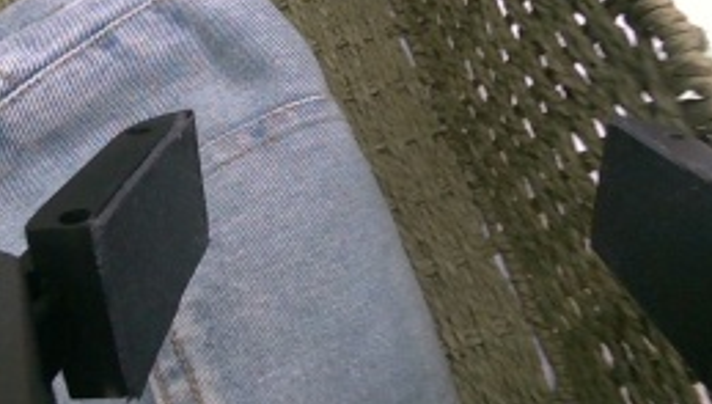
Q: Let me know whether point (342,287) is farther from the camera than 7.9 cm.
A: Yes
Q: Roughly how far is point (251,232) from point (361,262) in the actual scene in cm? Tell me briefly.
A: They're about 2.9 cm apart.
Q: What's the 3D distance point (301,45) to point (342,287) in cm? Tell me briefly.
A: Approximately 7.1 cm.
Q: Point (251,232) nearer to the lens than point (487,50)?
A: Yes
